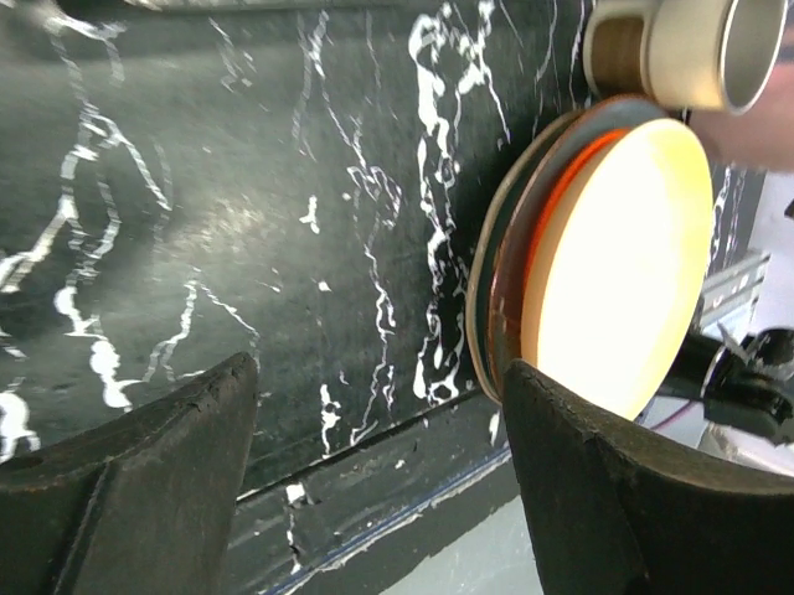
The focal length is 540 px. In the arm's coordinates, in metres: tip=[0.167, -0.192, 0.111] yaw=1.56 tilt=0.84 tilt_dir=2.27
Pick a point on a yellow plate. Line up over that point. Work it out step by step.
Yellow plate: pixel (618, 267)
Going straight down, the gripper lands at: (224, 279)
Offset right in the image ≈ 0.248 m
Offset up in the image ≈ -0.032 m (measured in the arm's xy plane; from this camera angle, the point appears above the landing spot)
Image right, in the arm's axes = (cos(yaw), sin(yaw)) = (cos(1.56), sin(1.56)) = (0.011, 1.000)
Image up, in the arm's axes = (-sin(yaw), cos(yaw)) = (-1.000, 0.011)
Move = offset right * image right + offset up * image up = 0.248 * (0.011, 1.000) + (-0.032) * (-1.000, 0.011) = (0.035, 0.248) m
Goal = tip + move = (0.167, -0.192) + (0.035, 0.248) = (0.202, 0.056) m
Length of the move = sqrt(0.035^2 + 0.248^2) = 0.250 m
Lined up already (within 0.02 m)? 0.250 >= 0.02, so no
